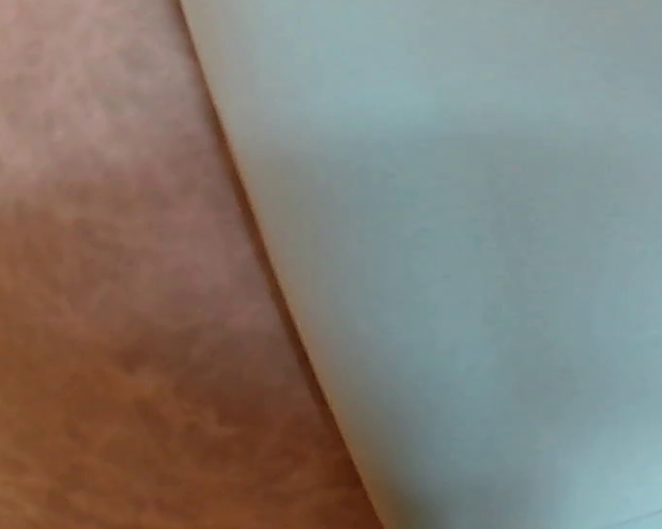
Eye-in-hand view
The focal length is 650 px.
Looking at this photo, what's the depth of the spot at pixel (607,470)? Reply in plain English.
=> It's 8.2 cm away.
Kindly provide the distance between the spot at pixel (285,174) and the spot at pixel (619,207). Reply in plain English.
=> Best guess: 4.1 cm.
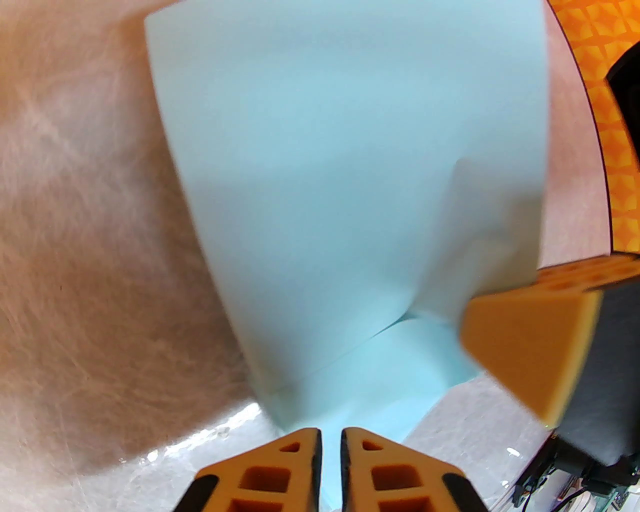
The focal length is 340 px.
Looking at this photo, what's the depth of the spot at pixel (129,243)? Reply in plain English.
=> It's 8.6 cm away.
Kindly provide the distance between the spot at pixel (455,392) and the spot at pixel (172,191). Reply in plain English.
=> Best guess: 16.8 cm.
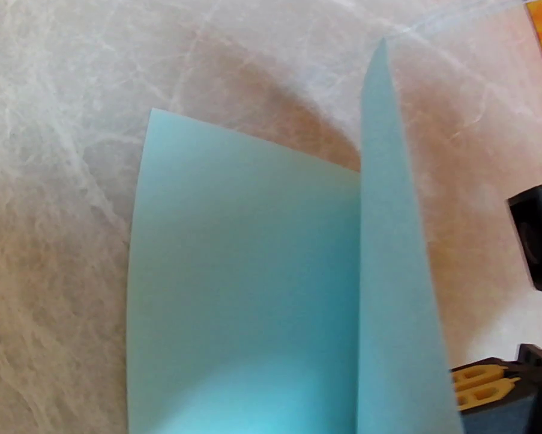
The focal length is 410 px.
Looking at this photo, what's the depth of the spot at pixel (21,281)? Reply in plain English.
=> It's 8.8 cm away.
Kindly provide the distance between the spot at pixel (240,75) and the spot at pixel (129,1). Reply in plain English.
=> Best guess: 5.0 cm.
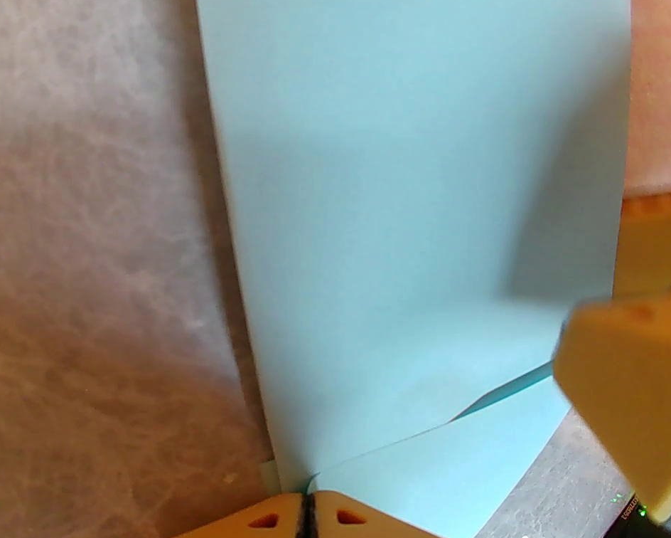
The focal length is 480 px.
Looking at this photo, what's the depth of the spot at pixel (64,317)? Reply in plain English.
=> It's 6.0 cm away.
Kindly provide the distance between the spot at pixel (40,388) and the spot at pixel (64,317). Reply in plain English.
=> Best guess: 1.2 cm.
